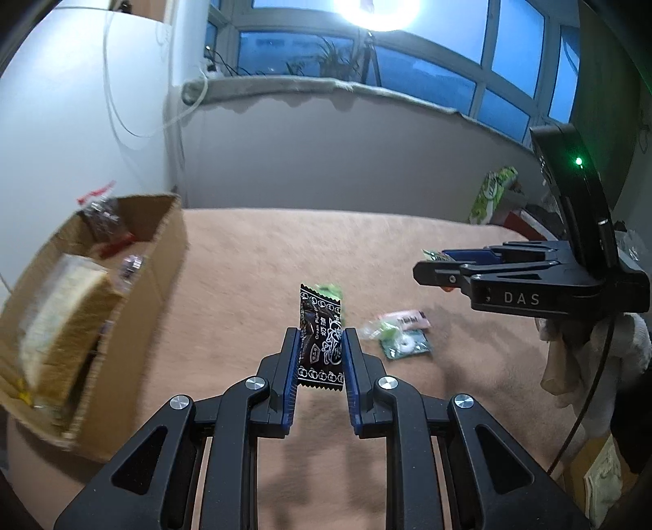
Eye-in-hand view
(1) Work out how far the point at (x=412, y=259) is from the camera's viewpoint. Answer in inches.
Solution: 12 inches
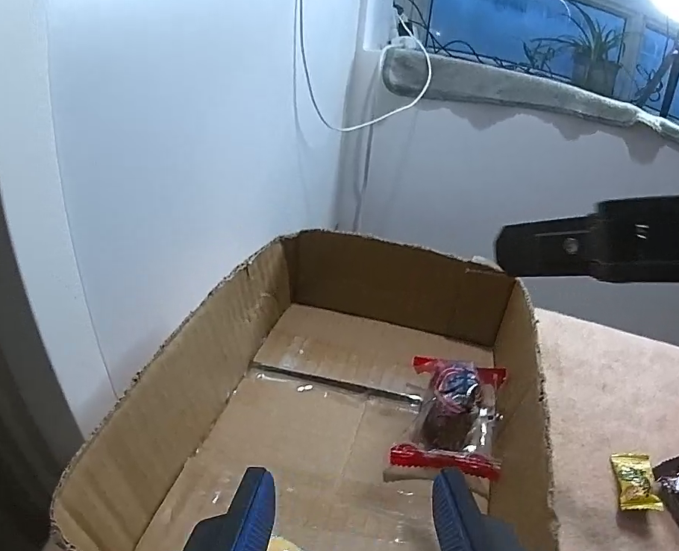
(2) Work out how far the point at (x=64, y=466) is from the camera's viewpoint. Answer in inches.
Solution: 9 inches
